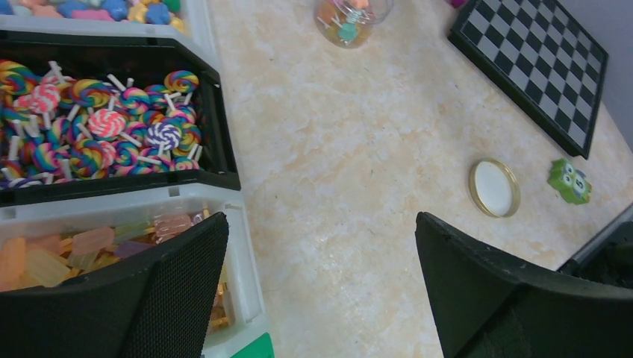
how far away is the jar from the camera in this shot
A rough figure will do. Write numbers in words. -> Three hundred ninety-two millimetres
Determine if the end effector, advanced 400 millimetres along its pointing direction, would still be short of the round lid located at (495, 194). True or false? -> False
what sideways move puts the gripper in line with the round lid located at (495, 194)? A rough figure will do. Write numbers in words. -> Right by two hundred forty-five millimetres
Give the horizontal offset in the image from the fingertips to the jar. A rough figure will do. Write numbers in words. -> Right by twenty-nine millimetres
